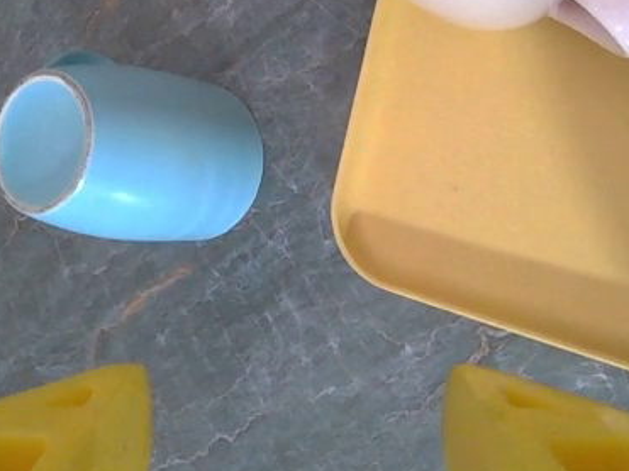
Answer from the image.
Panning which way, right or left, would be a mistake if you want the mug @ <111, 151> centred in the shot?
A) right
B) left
A
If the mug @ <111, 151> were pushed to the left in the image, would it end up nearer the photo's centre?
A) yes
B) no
B
